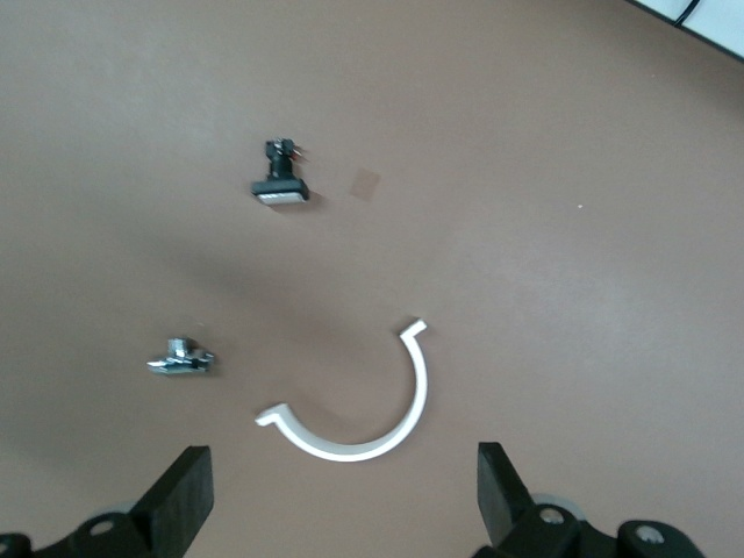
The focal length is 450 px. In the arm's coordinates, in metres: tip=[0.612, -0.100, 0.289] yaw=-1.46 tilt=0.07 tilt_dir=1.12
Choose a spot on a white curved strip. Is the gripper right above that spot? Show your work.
White curved strip: at (280, 415)
Spot straight below the gripper: (384, 330)
Offset right in the picture ≈ -0.105 m
Offset up in the picture ≈ -0.084 m
Picture right, in the arm's axes = (cos(yaw), sin(yaw)) = (cos(-1.46), sin(-1.46)) = (0.111, -0.994)
Picture up, in the arm's axes = (-sin(yaw), cos(yaw)) = (0.994, 0.111)
Move = offset right × picture right + offset up × picture up = -0.105 × (0.111, -0.994) + (-0.084) × (0.994, 0.111) = (-0.095, 0.095) m
Goal = tip + move = (0.612, -0.100) + (-0.095, 0.095) = (0.517, -0.005) m
Length of the move = √((-0.095)² + 0.095²) = 0.134 m
Lined up (within 0.02 m)? 0.134 ≥ 0.02, so no
